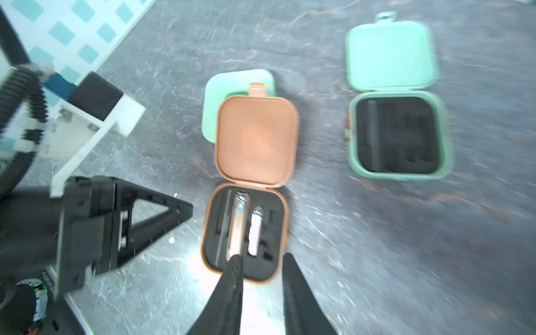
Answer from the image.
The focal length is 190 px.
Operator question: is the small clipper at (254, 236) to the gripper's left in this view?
yes
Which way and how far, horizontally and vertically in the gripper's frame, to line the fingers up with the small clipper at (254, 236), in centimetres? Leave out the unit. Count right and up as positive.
[-1.3, -9.8]
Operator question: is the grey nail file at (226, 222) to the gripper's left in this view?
yes
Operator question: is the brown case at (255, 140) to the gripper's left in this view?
yes
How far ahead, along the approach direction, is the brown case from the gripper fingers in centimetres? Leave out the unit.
17.6
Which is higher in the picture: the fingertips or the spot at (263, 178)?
the spot at (263, 178)
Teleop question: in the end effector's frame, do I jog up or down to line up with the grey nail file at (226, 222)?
down
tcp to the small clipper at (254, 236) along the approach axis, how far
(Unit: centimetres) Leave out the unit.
11.3
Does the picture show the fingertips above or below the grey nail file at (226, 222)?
below
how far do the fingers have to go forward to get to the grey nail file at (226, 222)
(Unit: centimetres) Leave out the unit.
12.8
